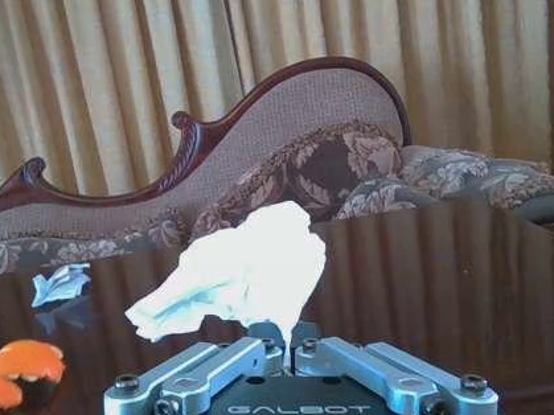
Which is at a greater distance from the camera, the spot at (369,280) or the spot at (176,222)?
spot at (176,222)
From the camera's point of view, is the spot at (154,142) or the spot at (365,190) farther away?
spot at (154,142)
Guess how far the spot at (99,144) is from the lens. Measure in metres. Leave out the unit.
2.37
